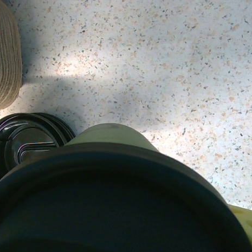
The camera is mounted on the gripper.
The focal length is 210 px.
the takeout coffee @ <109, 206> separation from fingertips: 41mm
